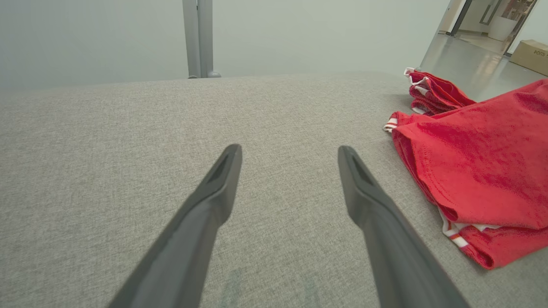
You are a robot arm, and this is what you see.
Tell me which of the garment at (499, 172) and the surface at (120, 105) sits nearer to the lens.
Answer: garment at (499, 172)
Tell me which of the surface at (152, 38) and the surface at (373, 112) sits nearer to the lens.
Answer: surface at (373, 112)
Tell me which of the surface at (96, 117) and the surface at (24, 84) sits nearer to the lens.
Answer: surface at (96, 117)
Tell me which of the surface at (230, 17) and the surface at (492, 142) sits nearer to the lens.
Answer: surface at (492, 142)
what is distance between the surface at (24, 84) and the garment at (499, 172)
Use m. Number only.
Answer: 0.856
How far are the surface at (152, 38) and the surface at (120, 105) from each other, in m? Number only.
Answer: 0.397
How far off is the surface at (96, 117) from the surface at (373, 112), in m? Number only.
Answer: 0.355
